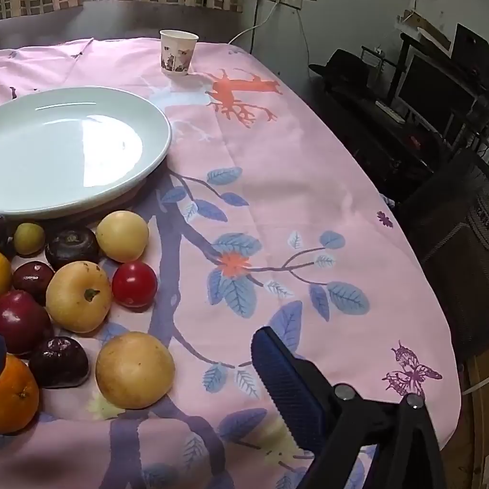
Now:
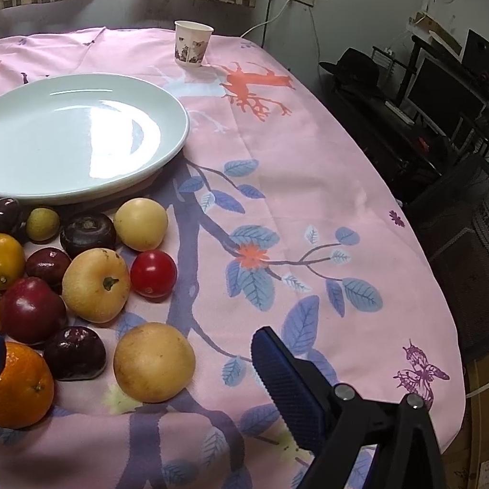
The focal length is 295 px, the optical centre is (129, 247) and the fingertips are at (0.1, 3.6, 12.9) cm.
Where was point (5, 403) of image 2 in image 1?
out of view
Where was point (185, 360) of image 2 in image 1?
[164, 368]
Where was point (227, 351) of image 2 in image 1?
[208, 358]
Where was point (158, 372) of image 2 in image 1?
[137, 380]
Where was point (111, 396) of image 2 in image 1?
[95, 403]
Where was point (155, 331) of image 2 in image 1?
[135, 340]
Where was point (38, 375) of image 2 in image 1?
[23, 383]
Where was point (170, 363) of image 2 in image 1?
[148, 371]
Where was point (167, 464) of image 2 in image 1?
[147, 468]
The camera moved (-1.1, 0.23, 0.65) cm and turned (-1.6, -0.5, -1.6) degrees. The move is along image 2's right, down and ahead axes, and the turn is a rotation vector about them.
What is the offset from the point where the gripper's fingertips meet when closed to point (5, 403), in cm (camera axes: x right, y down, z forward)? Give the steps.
Match in image 1: out of view, so can't triangulate
Depth ≈ 11.6 cm
Right of the camera ≈ -5.9 cm
Down from the camera ≈ 7.4 cm
Offset = (right, down, depth) - fingertips = (-5.9, 7.4, 11.6) - (0.1, 3.6, 12.9) = (-6.0, 3.8, -1.3) cm
Between the fingers? no
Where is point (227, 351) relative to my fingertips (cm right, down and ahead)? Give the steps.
Match in image 1: (208, 358)
Lens distortion: too large to triangulate
Depth ≈ 17.0 cm
Right of the camera ≈ 6.1 cm
Down from the camera ≈ 6.6 cm
Offset = (right, down, depth) - fingertips = (6.1, 6.6, 17.0) - (0.1, 3.6, 12.9) = (6.0, 3.0, 4.1) cm
Between the fingers? no
